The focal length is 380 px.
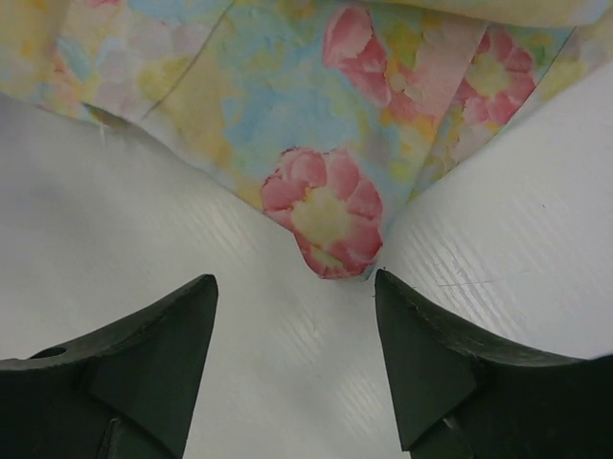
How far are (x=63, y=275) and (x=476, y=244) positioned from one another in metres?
0.25

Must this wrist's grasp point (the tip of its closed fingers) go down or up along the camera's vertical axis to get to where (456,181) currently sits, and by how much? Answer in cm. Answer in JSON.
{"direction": "up", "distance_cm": 4.5}

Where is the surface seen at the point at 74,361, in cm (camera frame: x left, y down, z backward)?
(4.0, 2.3, -6.5)

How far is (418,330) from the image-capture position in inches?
3.61

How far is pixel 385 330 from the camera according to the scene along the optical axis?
13.0 cm

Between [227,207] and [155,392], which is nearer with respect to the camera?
[155,392]

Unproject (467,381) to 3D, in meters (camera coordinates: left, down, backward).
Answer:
(-0.027, 0.025, -0.063)

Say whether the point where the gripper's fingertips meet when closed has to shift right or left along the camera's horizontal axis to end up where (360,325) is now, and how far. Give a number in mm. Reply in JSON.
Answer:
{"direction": "right", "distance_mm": 36}

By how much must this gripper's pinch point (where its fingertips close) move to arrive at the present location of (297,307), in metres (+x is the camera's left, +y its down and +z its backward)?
(0.000, 0.025, -0.070)

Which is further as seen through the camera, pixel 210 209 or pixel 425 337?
pixel 210 209

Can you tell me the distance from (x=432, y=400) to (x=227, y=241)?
0.16m

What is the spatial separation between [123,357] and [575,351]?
0.734 feet

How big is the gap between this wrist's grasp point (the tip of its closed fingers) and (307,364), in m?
0.09

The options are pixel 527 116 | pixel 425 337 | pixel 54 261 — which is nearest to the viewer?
pixel 425 337

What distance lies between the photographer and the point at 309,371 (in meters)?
0.22

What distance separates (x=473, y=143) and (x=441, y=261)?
6.4 centimetres

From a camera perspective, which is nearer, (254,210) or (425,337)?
(425,337)

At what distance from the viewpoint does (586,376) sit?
0.04 metres

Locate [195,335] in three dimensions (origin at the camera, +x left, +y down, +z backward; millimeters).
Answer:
(35, 33, -120)

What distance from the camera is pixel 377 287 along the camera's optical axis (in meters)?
0.15

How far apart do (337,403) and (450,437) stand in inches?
6.36

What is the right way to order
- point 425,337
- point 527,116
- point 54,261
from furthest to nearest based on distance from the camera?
point 54,261
point 527,116
point 425,337

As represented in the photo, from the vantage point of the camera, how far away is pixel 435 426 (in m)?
0.08

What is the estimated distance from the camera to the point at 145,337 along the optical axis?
85 mm

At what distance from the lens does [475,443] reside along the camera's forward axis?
6.6cm

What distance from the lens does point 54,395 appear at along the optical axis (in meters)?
0.06

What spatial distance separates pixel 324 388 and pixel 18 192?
228 millimetres
